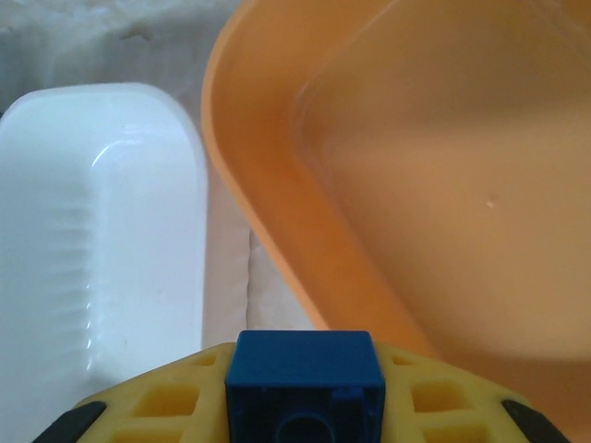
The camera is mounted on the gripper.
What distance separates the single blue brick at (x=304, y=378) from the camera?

2.7 in

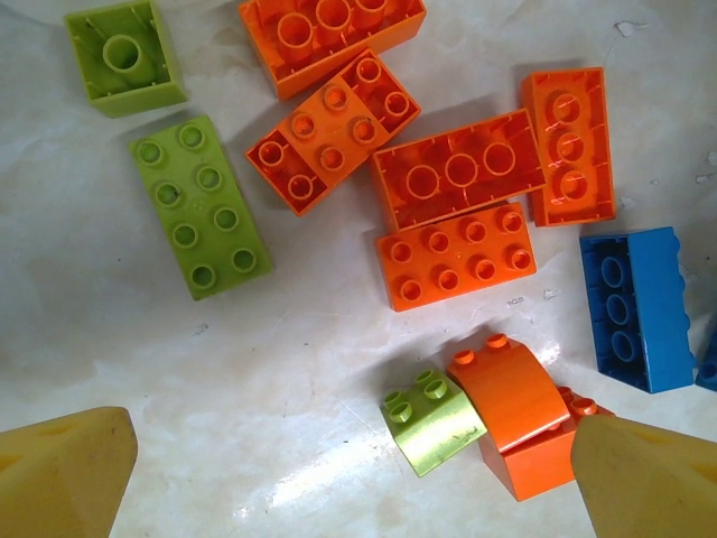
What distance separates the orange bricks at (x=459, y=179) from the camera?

6.8 in

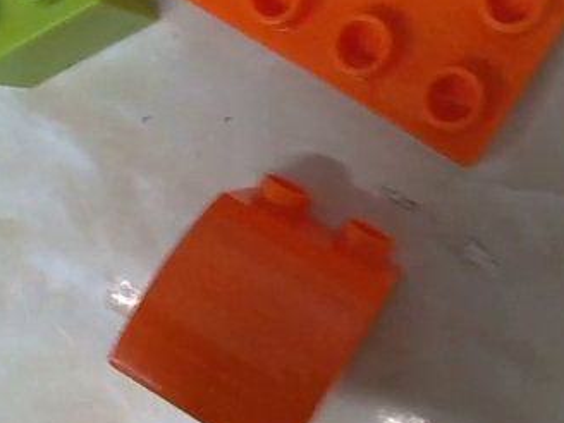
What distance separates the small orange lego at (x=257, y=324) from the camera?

4.0 in

